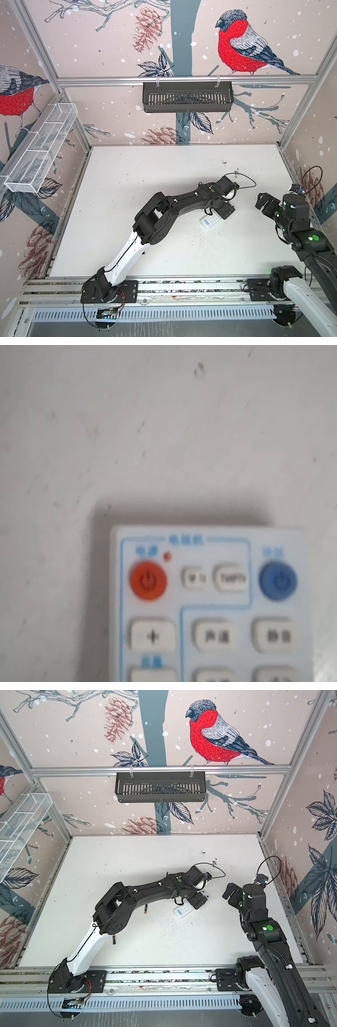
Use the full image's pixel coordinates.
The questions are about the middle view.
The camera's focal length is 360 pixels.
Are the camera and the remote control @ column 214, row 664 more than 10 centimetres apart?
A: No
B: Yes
A
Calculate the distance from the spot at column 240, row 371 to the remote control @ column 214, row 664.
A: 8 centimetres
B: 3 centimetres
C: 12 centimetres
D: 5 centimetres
A
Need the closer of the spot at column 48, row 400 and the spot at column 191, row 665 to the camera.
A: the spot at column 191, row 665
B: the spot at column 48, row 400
A
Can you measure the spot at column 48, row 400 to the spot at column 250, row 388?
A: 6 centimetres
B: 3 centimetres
A
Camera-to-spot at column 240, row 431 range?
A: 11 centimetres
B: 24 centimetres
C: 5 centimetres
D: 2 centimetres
A
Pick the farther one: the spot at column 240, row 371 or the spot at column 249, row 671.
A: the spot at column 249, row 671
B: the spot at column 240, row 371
B
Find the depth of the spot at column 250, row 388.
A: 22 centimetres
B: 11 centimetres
B
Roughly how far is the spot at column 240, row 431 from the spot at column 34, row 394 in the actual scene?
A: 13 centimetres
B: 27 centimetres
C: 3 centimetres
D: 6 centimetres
D
